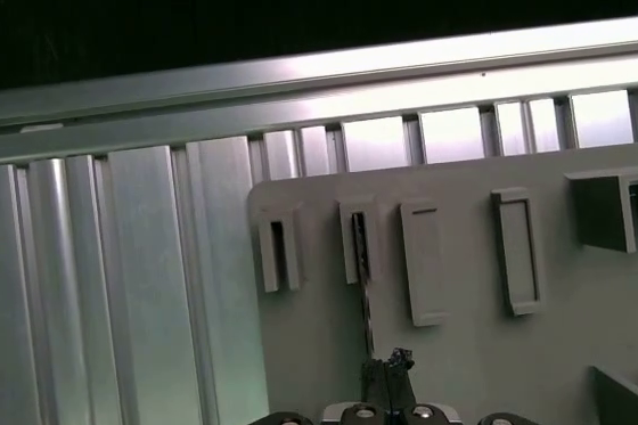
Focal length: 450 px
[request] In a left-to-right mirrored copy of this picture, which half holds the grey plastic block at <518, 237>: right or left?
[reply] Left.
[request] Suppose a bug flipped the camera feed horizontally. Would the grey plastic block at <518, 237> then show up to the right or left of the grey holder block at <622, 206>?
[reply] Right.
